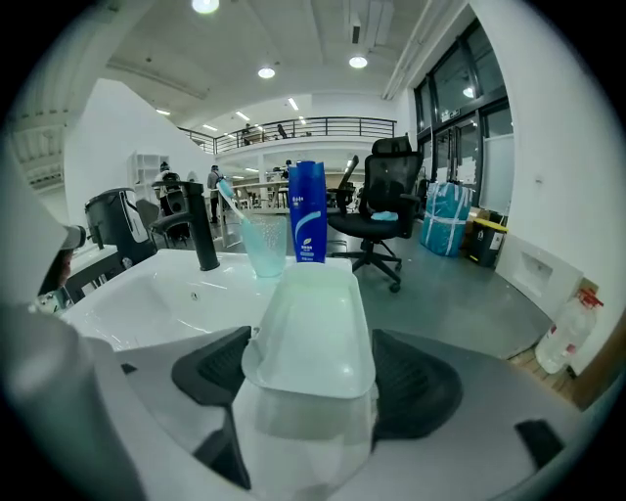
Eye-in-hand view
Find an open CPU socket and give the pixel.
No open CPU socket in view
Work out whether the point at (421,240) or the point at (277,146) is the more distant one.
The point at (277,146)
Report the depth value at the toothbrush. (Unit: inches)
About 8.4 inches
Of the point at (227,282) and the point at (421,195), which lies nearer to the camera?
The point at (227,282)
